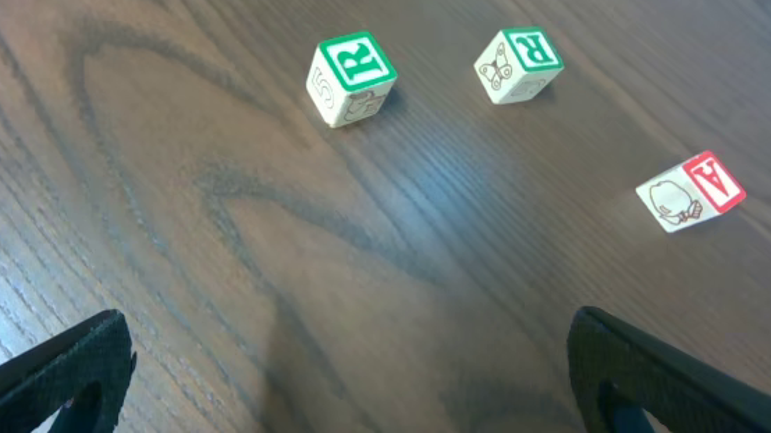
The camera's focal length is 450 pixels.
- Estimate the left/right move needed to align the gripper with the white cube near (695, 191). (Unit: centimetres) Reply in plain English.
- The lateral move that lines the hand up with the white cube near (695, 191) is 18.1 centimetres right.
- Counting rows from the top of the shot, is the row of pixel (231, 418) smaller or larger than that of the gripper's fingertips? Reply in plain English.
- The row number is larger for pixel (231, 418).
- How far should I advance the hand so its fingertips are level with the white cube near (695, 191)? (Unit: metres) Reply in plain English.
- Along where the gripper points, the separation between its tips and the white cube near (695, 191) is 0.137 metres.
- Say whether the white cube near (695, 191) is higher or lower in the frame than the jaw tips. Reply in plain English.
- In the frame, the white cube near (695, 191) appears higher than the jaw tips.
